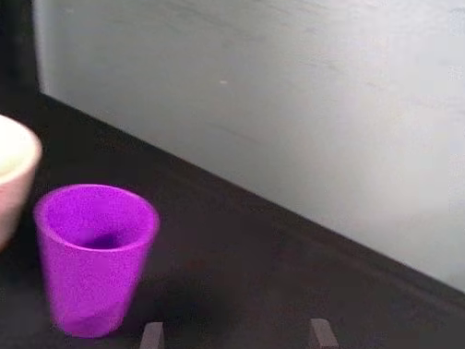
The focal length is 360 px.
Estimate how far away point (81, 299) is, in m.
0.212
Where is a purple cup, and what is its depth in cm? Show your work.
Location: (96, 228)
Edges: (91, 185), (113, 330)
Apparent size = sqrt((113 - 91)^2 + (330 - 185)^2) = 147 px
Physical size: about 10.1 cm
Depth = focal length * physical size / apparent size = 360 * 10.1 / 147 = 24.7 cm
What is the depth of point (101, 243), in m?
0.258
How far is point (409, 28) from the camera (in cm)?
56.8
